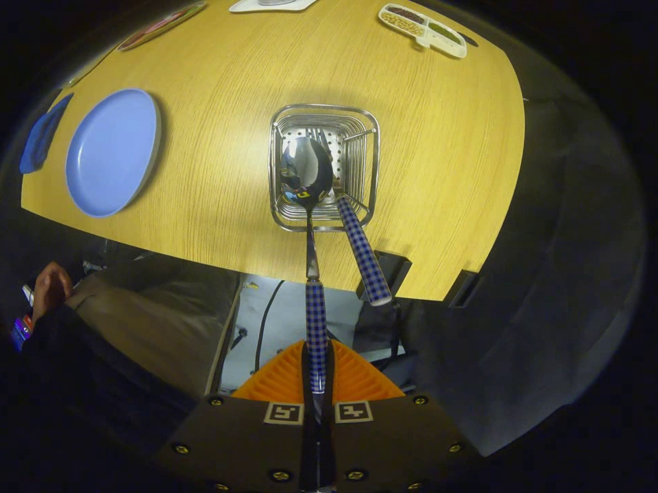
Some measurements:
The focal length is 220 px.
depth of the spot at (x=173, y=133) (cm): 19
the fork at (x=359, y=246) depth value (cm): 15
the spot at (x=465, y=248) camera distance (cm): 30
